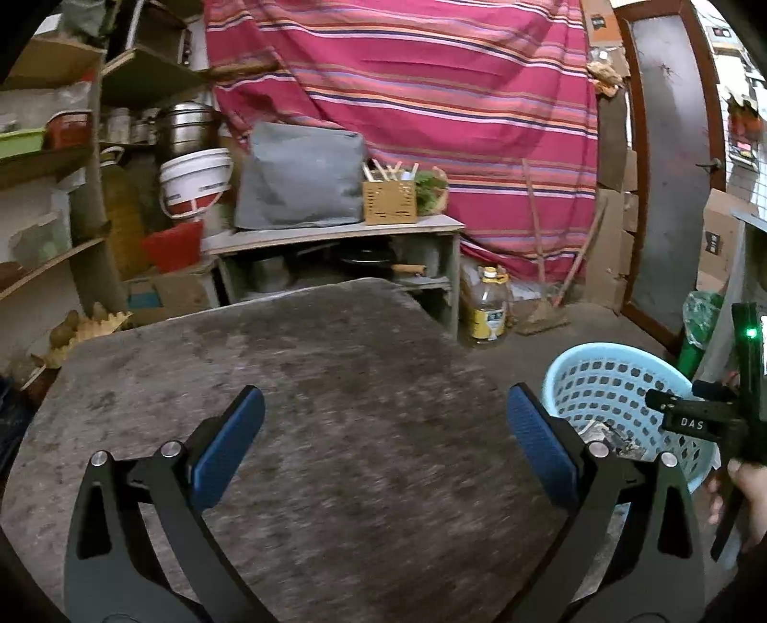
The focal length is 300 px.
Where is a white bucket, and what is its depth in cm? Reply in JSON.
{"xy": [192, 180], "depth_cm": 82.1}
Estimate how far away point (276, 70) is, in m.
0.865
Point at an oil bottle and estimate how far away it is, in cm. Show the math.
Location: (488, 295)
Edge pixels: (487, 344), (491, 266)
Size in the image = √((491 - 487)² + (344 - 266)²) = 78 px
True size ≈ 32.2 cm
Depth = focal length × true size / size in the image = 300 × 32.2 / 78 = 123.8 cm
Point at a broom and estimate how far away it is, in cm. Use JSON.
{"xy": [544, 317], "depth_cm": 129.7}
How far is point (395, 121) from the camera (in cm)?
101.6
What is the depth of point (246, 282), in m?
0.956
